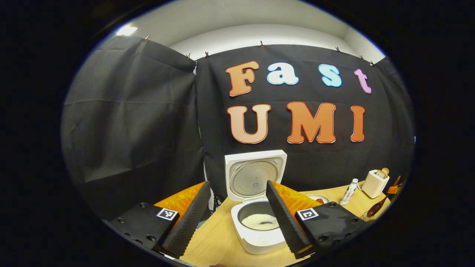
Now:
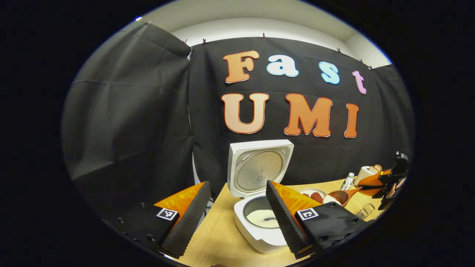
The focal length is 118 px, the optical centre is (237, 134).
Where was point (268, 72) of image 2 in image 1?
[269, 82]
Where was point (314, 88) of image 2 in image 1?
[316, 93]
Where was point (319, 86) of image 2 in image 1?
[320, 91]
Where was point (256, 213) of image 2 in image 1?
[253, 216]
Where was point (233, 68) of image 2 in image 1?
[235, 81]
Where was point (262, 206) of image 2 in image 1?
[258, 210]
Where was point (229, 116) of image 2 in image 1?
[235, 128]
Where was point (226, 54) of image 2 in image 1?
[228, 67]
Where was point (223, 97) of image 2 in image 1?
[229, 110]
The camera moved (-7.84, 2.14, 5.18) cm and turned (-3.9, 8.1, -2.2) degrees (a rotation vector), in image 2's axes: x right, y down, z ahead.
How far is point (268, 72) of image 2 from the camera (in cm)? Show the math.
Match in image 1: (269, 82)
Lens distortion: too large to triangulate
Estimated depth ≈ 69.6 cm
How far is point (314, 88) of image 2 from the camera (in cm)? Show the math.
Match in image 1: (316, 93)
Lens distortion: too large to triangulate
Estimated depth ≈ 63.8 cm
